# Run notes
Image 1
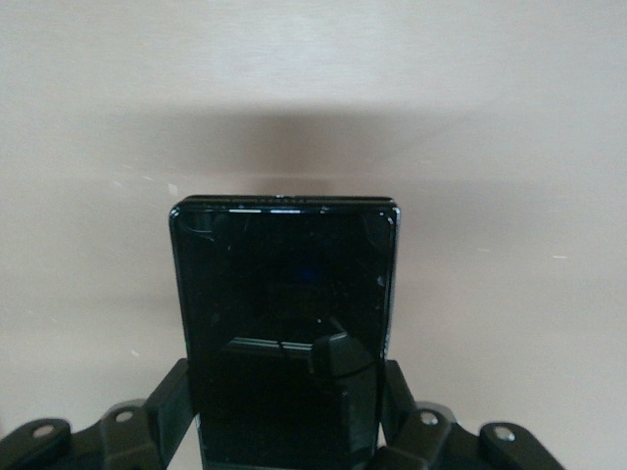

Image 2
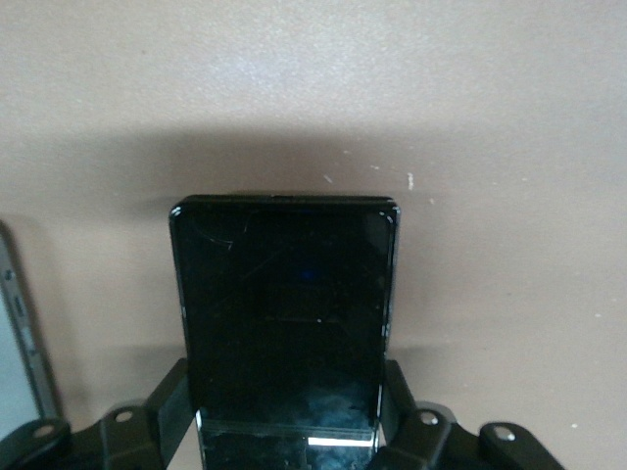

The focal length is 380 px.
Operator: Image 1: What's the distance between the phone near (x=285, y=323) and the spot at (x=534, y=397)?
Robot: I'd say 20.8 cm.
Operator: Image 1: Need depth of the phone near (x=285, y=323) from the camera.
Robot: Roughly 12.7 cm.
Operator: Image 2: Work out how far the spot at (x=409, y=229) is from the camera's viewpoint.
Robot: The depth is 13.8 cm.
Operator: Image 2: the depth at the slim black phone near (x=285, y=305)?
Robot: I'd estimate 12.6 cm.
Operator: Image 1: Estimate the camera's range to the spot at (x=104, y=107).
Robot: It's roughly 18.3 cm from the lens.
